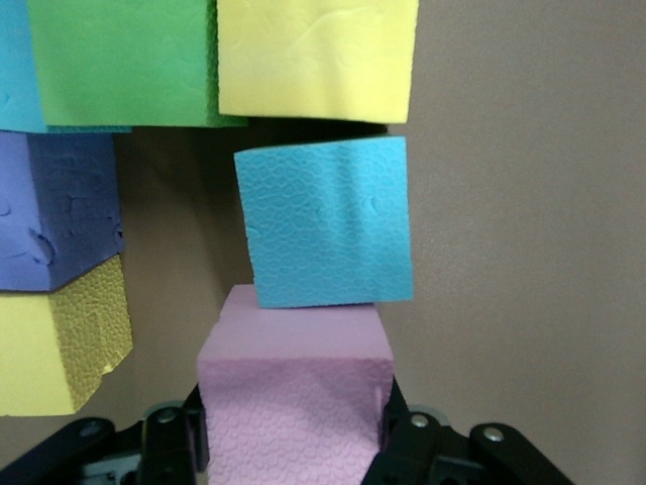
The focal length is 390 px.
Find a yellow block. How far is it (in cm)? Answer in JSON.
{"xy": [64, 337], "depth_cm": 16.6}
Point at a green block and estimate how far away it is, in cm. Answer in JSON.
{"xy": [128, 63], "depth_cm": 12.7}
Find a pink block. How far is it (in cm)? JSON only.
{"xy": [295, 381], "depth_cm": 12.0}
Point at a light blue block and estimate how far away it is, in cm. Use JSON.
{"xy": [326, 204], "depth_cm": 13.9}
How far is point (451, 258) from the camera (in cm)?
20.0
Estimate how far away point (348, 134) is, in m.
0.186
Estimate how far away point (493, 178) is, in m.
0.187
